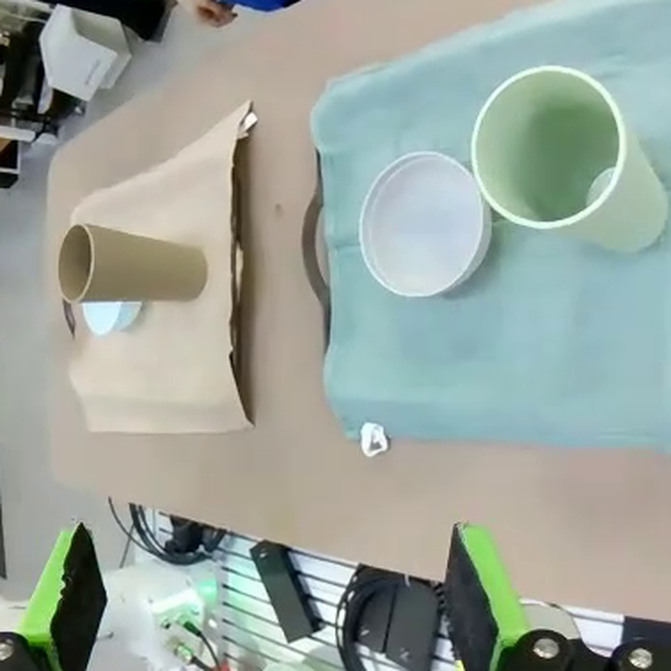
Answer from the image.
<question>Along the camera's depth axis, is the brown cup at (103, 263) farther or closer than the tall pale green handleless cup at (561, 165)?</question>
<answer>Farther.</answer>
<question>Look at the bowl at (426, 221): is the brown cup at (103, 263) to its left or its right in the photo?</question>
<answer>Left.</answer>
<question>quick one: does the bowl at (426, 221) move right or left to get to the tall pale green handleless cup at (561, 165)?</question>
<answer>Right.</answer>
